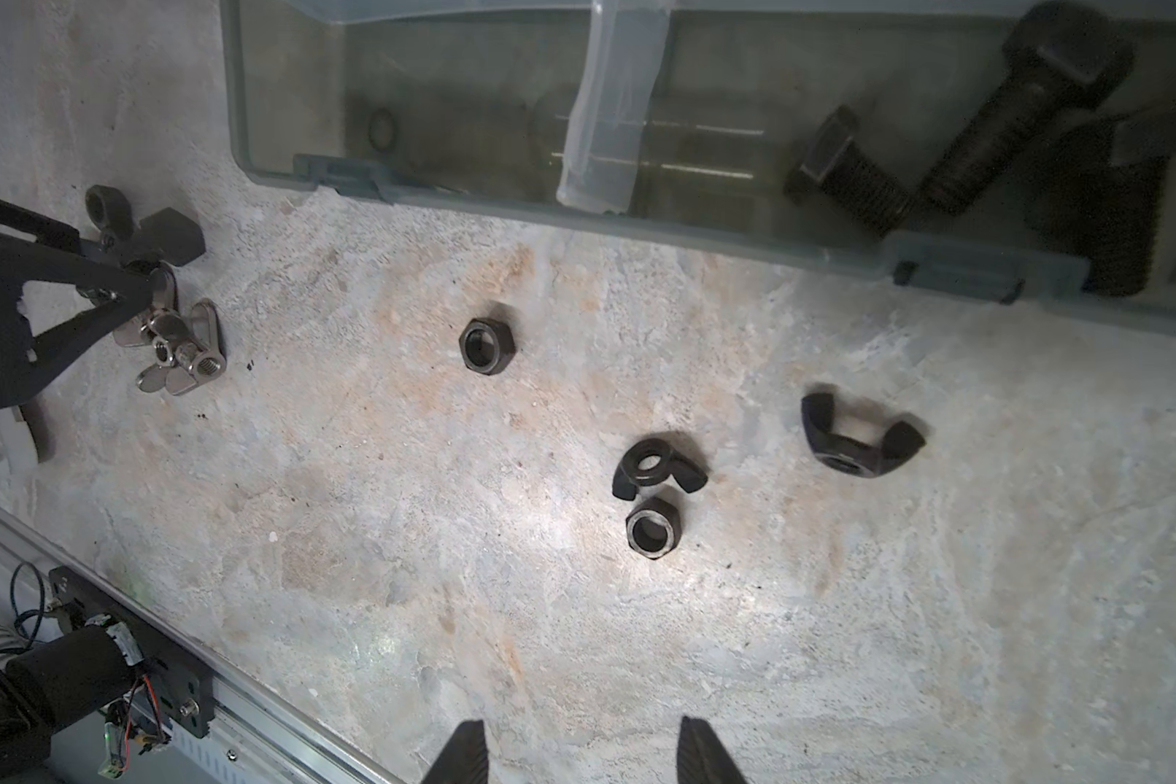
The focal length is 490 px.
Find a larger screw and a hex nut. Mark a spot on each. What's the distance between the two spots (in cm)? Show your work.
Larger screw: pixel (1069, 54), depth ≈ 11.3 cm
Hex nut: pixel (485, 339), depth ≈ 21.7 cm
Offset across the image ≈ 15.9 cm
Depth offset = 21.7 − 11.3 = 10.4 cm
Total distance = √(offset across the image² + depth offset²) = √(15.9² + 10.4²) = 19.0 cm
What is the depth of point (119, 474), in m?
0.373
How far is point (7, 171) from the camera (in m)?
0.327
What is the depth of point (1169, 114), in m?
0.110
